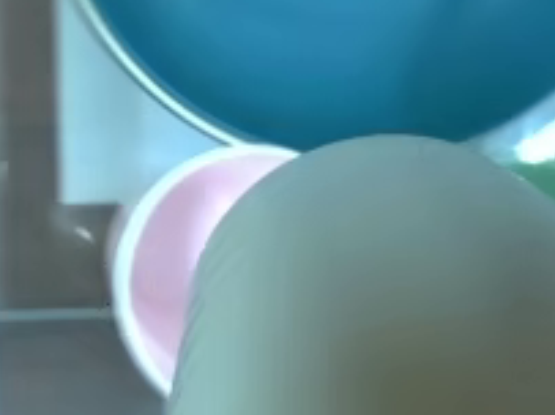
Operator: The spot at (x=129, y=279) is how far from the camera (cm)?
Robot: 31.8 centimetres
Operator: Guess how far the spot at (x=233, y=20) is from the lens. In cm, please.
Robot: 31.4 centimetres
Operator: So how far away from us is the spot at (x=9, y=353) in this picture (cm)?
Robot: 31.7 centimetres
Operator: Estimate depth: the spot at (x=482, y=20). In cm, please.
Robot: 32.7 centimetres
Operator: Report the depth value at the spot at (x=113, y=167). In cm, please.
Robot: 32.1 centimetres
Operator: Tell me the distance from the camera to the spot at (x=272, y=61). In cm, please.
Robot: 31.5 centimetres
